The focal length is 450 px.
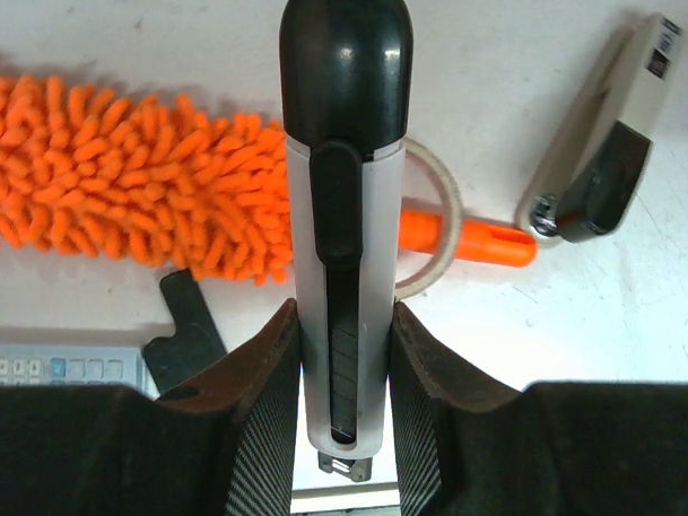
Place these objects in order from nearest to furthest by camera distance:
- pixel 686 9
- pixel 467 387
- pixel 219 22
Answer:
pixel 467 387 < pixel 219 22 < pixel 686 9

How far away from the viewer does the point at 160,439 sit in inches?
1.59

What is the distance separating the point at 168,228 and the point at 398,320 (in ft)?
0.53

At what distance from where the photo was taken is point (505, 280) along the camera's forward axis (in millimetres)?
290

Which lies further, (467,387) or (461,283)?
(461,283)

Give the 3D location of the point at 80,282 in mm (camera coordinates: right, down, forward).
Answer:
(-160, 15, 269)

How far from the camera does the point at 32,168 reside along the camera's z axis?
0.23 meters

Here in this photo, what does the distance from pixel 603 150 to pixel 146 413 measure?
26.1cm

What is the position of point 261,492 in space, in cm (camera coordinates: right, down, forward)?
(-1.3, 3.7, 6.9)

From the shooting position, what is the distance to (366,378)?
13.1 cm

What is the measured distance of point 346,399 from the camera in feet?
0.44

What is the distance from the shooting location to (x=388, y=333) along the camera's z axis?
0.403ft

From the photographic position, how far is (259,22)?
27.0 centimetres

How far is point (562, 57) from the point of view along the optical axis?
0.937 feet

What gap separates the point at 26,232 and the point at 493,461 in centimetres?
26.9

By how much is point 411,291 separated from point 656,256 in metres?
0.19

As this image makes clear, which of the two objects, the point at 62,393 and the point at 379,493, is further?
the point at 379,493

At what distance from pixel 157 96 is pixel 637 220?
0.32 metres

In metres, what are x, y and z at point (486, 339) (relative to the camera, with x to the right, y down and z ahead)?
(0.094, 0.054, 0.291)

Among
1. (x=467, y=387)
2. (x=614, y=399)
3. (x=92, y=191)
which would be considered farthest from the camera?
(x=92, y=191)

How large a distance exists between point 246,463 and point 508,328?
0.26 metres

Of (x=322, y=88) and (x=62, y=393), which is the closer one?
(x=62, y=393)

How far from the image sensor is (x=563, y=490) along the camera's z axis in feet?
0.10
